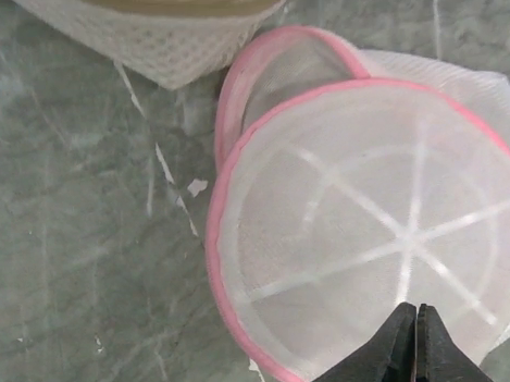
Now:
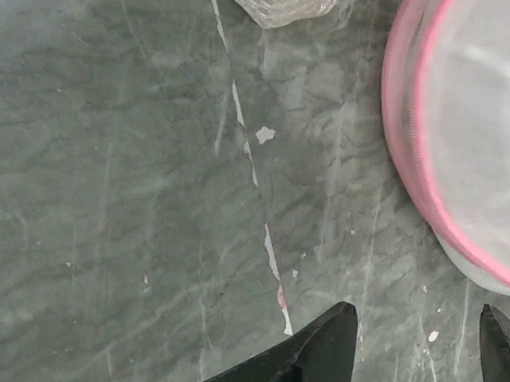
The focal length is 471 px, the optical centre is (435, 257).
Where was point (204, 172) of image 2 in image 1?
[141, 233]
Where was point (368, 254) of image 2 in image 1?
hidden
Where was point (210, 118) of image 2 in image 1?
[138, 182]
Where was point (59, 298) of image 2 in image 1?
[16, 371]
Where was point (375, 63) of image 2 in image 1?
hidden
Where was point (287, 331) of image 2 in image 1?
[253, 367]
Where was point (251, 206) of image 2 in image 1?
[194, 255]
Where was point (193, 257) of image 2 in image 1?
[142, 313]
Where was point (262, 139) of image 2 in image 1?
[195, 192]
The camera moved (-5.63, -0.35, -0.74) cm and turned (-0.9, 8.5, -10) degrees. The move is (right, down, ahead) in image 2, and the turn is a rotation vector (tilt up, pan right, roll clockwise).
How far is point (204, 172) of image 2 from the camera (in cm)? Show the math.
Same point in image 1: (141, 233)
Lens distortion: small
Without the rotation = (141, 233) rotated by (0.9, -8.5, 10) degrees = (44, 159)
Disparity in x = 44 - 204 = -160 px
Pixels from centre = 44 - 435 = -391 px
Depth = (focal length * move right - pixels from centre * move ahead) / disparity = (471 * (-5.63) - (-391) * (-0.74)) / (-160) = (-2651.73 - 289.34) / (-160) = -2941.07 / (-160) = 18.4 cm
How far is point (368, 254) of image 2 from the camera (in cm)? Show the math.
Same point in image 1: hidden, so can't triangulate
Depth ~ 23.8 cm
